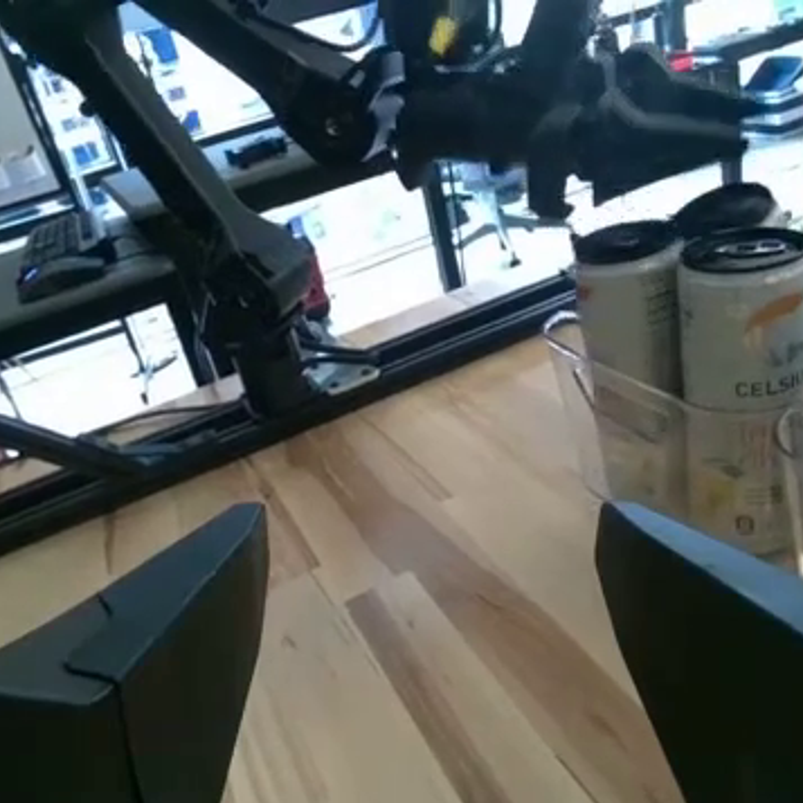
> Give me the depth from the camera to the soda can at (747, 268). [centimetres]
31.5 cm
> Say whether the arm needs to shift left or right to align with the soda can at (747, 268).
Right
